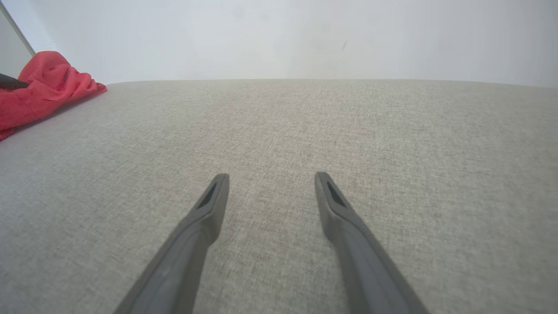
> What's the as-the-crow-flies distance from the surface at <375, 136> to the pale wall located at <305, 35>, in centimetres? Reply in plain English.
Between the surface at <375, 136> and the pale wall located at <305, 35>, the distance is 39.2 centimetres.
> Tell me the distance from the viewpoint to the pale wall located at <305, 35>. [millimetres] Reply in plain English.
Looking through the camera, the pale wall located at <305, 35> is about 433 millimetres away.
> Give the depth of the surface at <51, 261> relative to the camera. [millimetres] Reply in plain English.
From the viewpoint of this photo, the surface at <51, 261> is 100 millimetres away.
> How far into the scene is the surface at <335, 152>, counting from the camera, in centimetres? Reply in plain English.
The camera sees the surface at <335, 152> at a depth of 13.1 centimetres.
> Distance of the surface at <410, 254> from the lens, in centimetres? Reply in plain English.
Along the camera's viewing axis, the surface at <410, 254> is 8.1 centimetres out.
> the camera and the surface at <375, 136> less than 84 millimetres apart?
nope
